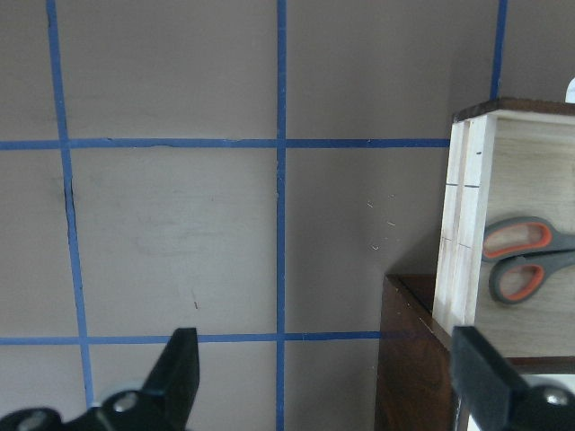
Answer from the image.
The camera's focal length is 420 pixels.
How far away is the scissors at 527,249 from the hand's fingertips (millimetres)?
305 millimetres
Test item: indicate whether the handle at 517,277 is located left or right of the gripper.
right
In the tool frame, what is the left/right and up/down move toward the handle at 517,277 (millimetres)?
right: 203 millimetres / down: 25 millimetres
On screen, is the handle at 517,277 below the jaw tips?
no
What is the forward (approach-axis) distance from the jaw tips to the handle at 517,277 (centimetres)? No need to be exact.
23 centimetres
